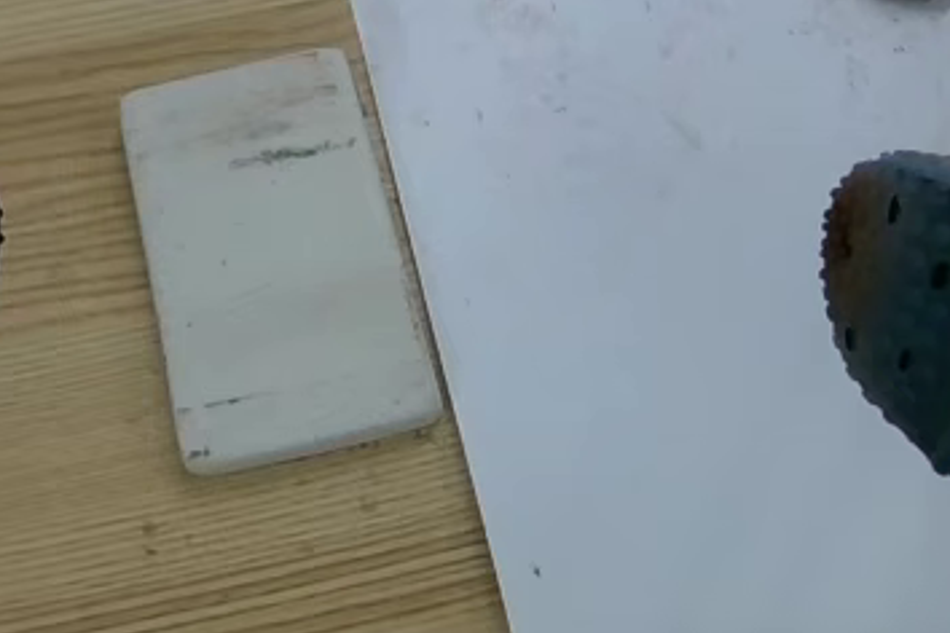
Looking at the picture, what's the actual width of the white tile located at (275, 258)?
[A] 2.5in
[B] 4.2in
[A]
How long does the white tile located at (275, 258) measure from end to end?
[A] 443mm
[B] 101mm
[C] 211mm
[B]
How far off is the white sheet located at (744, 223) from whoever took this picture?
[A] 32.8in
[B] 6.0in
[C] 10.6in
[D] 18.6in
[C]
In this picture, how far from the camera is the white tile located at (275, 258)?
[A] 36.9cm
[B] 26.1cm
[B]
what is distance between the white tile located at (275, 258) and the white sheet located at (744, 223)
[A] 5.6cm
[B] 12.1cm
[B]
